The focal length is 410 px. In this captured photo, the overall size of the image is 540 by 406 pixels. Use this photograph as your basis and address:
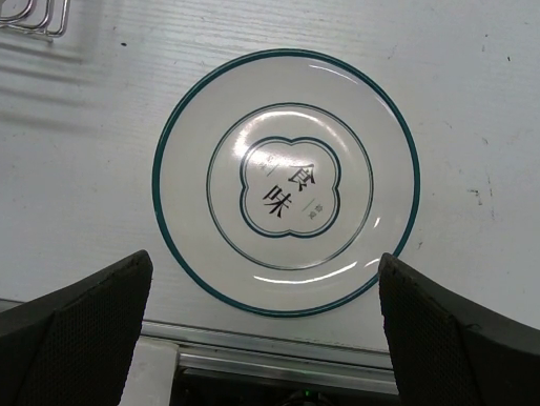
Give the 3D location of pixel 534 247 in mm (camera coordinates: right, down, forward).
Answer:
(196, 33, 296)

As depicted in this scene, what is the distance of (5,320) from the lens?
0.086 m

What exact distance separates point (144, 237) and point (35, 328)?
0.716ft

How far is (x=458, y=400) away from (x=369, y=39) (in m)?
0.259

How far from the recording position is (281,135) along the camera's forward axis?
0.939 ft

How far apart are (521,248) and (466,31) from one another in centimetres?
16.2

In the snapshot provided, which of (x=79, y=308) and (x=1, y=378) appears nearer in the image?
(x=1, y=378)

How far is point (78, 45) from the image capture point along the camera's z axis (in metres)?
0.286

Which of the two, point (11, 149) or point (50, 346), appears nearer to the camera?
point (50, 346)

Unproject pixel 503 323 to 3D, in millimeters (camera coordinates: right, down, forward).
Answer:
(49, 25, 84)

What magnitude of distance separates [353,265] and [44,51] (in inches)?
10.24

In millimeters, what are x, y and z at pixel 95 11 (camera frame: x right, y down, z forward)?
(-119, -130, 285)

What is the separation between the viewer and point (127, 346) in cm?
12.7

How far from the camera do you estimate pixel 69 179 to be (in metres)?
0.292

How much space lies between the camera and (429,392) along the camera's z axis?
9.6cm

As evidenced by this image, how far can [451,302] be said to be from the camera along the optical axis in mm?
96

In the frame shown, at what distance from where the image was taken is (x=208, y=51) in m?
0.287

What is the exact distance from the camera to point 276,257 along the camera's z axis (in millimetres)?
291

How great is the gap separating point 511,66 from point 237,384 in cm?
30.2

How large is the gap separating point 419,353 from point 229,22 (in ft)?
0.831

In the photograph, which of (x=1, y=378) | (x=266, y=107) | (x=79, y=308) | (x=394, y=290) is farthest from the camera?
(x=266, y=107)

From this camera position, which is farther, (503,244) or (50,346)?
(503,244)

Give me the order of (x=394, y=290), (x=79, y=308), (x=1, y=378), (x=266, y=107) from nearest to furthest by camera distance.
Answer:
(x=1, y=378)
(x=79, y=308)
(x=394, y=290)
(x=266, y=107)
